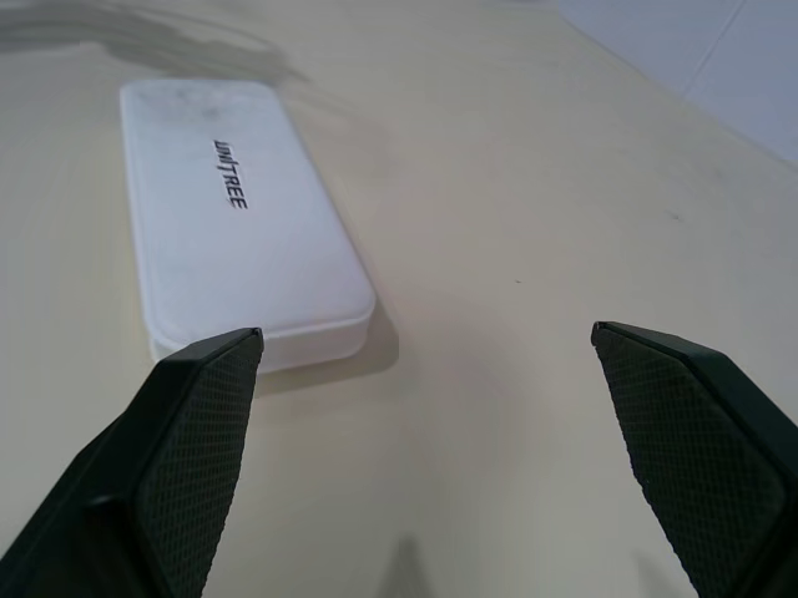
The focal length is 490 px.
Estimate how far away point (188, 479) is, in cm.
6.6
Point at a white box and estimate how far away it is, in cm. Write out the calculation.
Location: (242, 242)
Endpoints: (133, 235), (335, 210)
Size in pixels = √((335 - 133)² + (235 - 210)²) = 204 px
Actual size ≈ 8.1 cm
Distance = focal length · actual size / size in pixels = 490 · 8.1 / 204 = 19.5 cm
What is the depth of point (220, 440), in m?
0.078
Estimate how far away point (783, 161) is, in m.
0.492
